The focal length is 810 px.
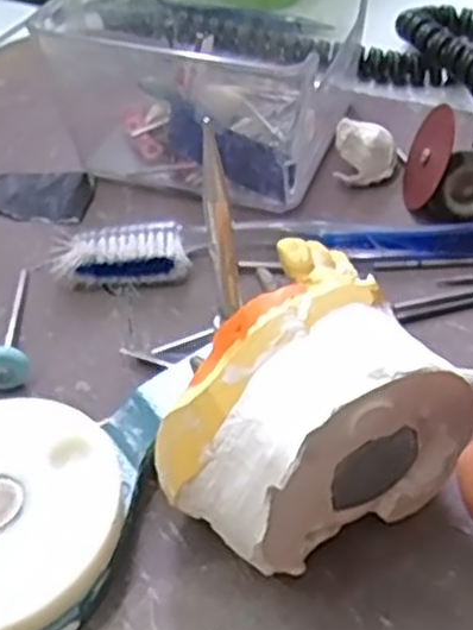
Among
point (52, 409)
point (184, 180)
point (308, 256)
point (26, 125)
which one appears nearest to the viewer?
point (308, 256)

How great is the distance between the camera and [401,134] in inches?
12.52

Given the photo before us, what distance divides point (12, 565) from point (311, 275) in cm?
8.6

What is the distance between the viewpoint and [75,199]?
11.37 inches

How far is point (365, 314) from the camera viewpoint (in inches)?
6.77

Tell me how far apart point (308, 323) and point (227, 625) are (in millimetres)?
67

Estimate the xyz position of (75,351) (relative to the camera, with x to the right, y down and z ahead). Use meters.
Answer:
(-0.045, 0.009, 0.243)

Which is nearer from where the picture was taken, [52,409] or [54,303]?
[52,409]

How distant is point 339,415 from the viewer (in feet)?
0.52

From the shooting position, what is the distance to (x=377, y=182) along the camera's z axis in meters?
0.29

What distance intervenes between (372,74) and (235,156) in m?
0.10

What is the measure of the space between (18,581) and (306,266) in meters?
0.09

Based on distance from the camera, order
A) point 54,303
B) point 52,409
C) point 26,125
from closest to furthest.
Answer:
1. point 52,409
2. point 54,303
3. point 26,125

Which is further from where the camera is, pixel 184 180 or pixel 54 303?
pixel 184 180

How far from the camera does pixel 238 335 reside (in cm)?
17.7

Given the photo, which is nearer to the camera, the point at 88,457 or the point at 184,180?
the point at 88,457

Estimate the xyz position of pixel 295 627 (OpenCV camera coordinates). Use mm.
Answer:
(13, 65, 184)

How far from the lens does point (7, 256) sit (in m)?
0.27

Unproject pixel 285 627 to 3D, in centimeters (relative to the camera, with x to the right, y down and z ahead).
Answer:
(1.1, 6.5, 18.5)

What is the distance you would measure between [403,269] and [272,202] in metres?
0.05

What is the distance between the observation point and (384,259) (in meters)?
0.26

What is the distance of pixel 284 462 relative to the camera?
0.518 feet

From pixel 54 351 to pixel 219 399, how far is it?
8.9 centimetres
